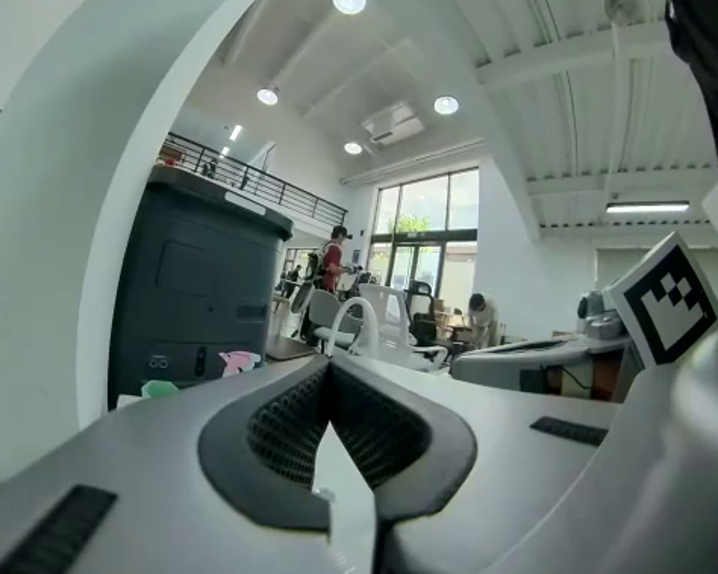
1. For this image, determine the depth of point 249,259.
~0.64 metres
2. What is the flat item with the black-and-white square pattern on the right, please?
A fiducial marker tag
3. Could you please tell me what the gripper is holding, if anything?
Nothing that I can see
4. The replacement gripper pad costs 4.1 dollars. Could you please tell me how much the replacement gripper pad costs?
The replacement gripper pad costs 4.1 dollars.
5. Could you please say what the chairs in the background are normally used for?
Sitting on
